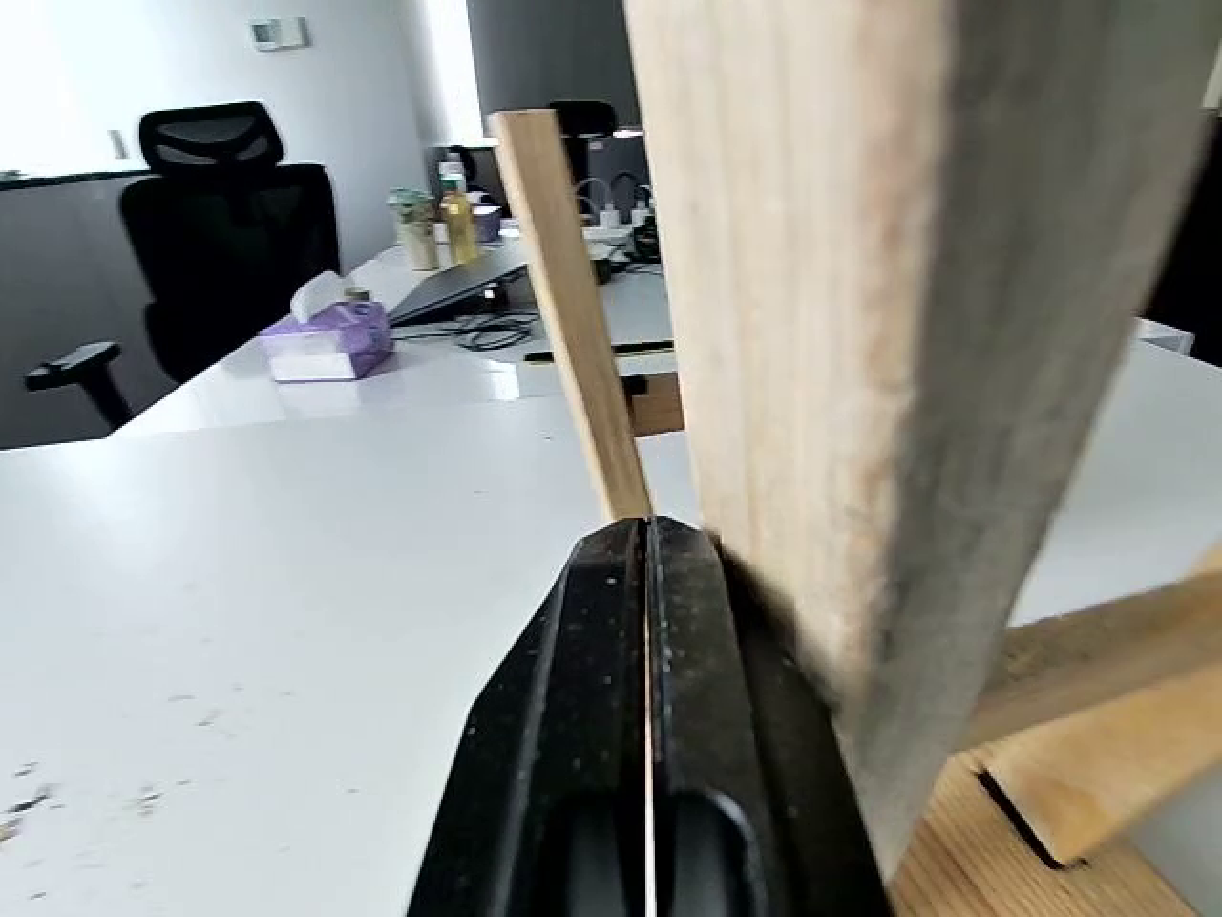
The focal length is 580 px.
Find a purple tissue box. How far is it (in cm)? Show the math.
Pixel: (340, 342)
Edges: (319, 311), (338, 379)
Span in the image = sqrt((338 - 319)**2 + (379 - 311)**2) = 71 px
Physical span ~ 7.7 cm
Depth = focal length * physical span / span in the image = 580 * 7.7 / 71 = 62.9 cm
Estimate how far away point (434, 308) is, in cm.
82.3
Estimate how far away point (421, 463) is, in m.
0.47
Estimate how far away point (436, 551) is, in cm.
36.9
